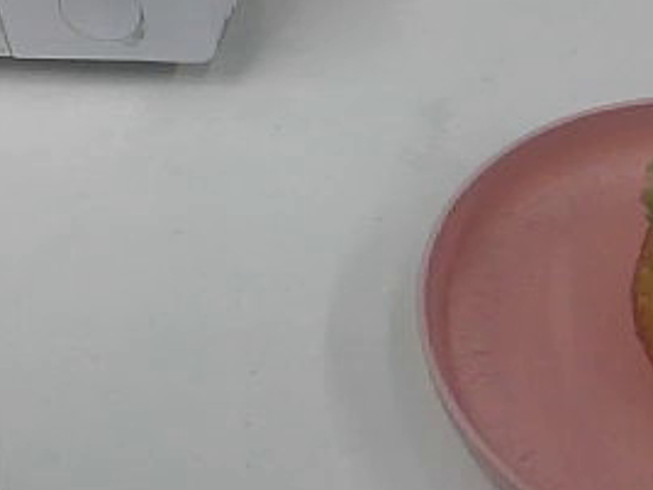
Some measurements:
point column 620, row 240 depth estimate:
45.8 centimeters
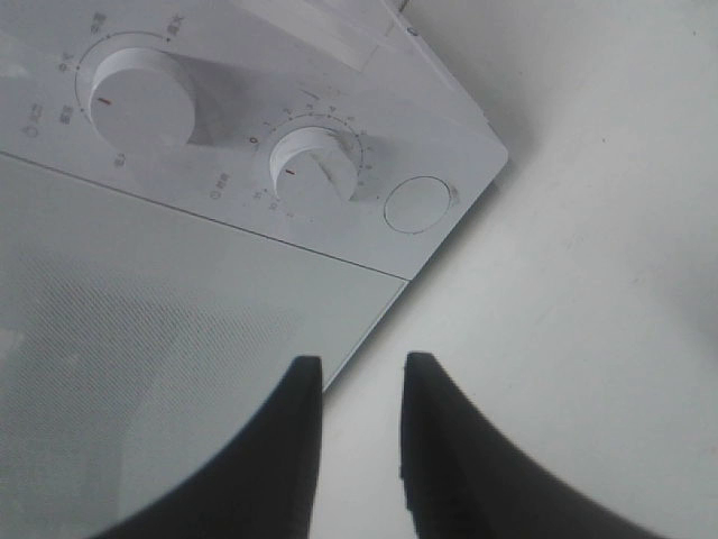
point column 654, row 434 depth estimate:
19.4 centimeters
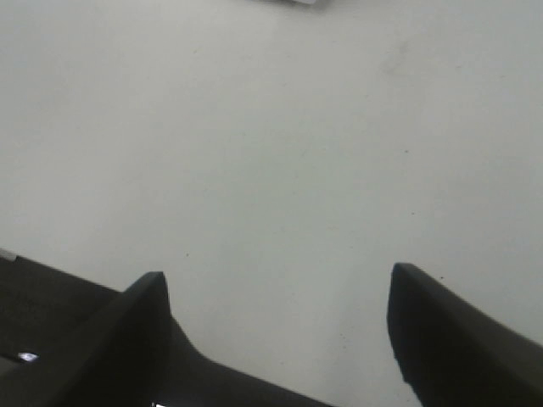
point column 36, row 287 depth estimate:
34.8 centimeters
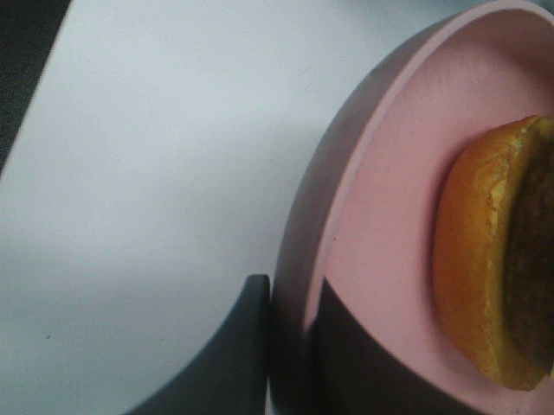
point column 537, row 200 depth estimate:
13.6 centimeters
